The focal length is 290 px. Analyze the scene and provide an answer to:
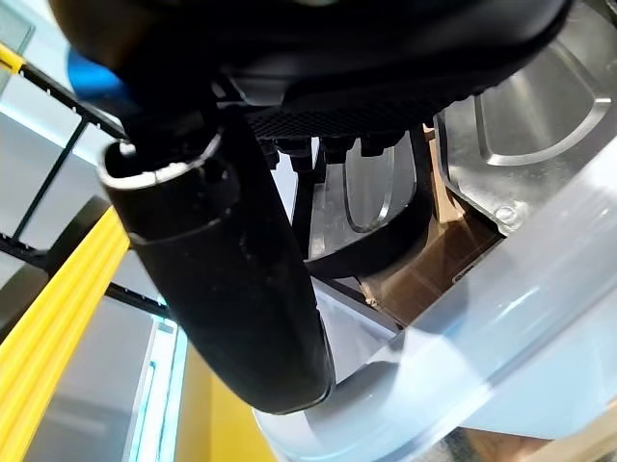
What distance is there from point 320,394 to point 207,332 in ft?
0.14

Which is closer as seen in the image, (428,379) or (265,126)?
(265,126)

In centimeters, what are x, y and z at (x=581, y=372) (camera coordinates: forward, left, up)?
(14.9, -14.3, -6.9)

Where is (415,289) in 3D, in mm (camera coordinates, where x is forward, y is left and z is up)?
(252, -93, -42)

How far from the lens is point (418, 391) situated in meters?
0.10

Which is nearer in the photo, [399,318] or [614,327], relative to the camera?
[614,327]

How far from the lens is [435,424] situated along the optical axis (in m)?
0.10

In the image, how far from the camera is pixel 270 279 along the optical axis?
0.06 meters

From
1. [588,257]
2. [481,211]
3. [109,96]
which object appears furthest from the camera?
[481,211]

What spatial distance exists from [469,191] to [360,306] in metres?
0.14

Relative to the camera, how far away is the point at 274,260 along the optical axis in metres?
0.06

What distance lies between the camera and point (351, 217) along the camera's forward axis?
32.1 centimetres

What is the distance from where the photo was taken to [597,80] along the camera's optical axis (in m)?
0.19

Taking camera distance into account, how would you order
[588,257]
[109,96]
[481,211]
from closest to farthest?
[109,96] → [588,257] → [481,211]

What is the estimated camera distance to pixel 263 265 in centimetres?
6.2

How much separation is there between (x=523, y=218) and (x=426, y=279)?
0.08 m

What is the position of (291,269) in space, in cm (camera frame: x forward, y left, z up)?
(6.7, 0.4, -0.7)

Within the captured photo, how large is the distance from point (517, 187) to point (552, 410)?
5.58 inches

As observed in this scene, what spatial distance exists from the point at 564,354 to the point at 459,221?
12.9 centimetres

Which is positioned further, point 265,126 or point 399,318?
point 399,318

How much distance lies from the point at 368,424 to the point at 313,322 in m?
0.06

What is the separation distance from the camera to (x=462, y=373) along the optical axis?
10.2 centimetres

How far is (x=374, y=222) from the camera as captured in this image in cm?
29.2
